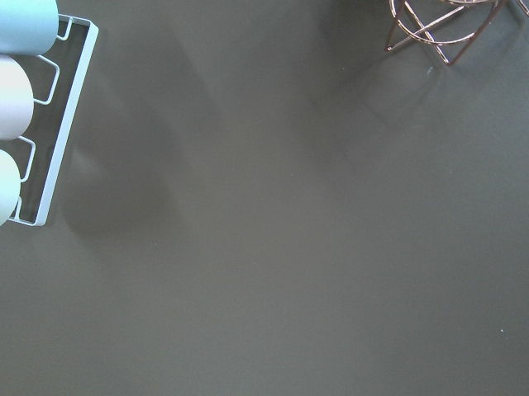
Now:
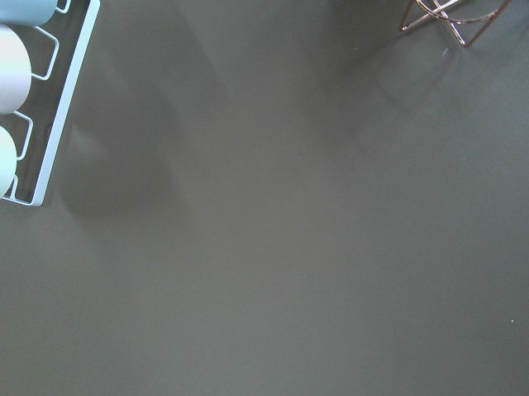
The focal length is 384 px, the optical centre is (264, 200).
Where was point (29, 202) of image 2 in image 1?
[32, 222]
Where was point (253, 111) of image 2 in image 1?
[246, 131]
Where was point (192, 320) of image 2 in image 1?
[190, 334]
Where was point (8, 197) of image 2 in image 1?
[13, 218]
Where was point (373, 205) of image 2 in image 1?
[363, 220]
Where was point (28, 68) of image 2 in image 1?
[30, 94]
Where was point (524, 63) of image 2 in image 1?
[506, 80]
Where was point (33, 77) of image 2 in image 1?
[35, 102]
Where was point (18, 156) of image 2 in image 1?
[22, 178]
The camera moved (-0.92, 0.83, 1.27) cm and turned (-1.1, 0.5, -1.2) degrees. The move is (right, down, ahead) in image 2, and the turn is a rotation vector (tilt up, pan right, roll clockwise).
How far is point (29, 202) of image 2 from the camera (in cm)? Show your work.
Match in image 1: (32, 222)
Lens distortion: small
Corrected for the turn = (32, 222) rotated by (1.1, -0.5, 1.2) degrees = (27, 210)
Parallax in y = 210 - 202 = 8 px, too small to triangulate
Estimated depth ≈ 39.7 cm
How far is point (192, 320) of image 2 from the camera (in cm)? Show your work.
Match in image 1: (190, 334)
Lens distortion: small
Corrected for the turn = (190, 334) rotated by (1.1, -0.5, 1.2) degrees = (184, 324)
Parallax in x = 184 - 192 = -8 px, too small to triangulate
Estimated depth ≈ 37.1 cm
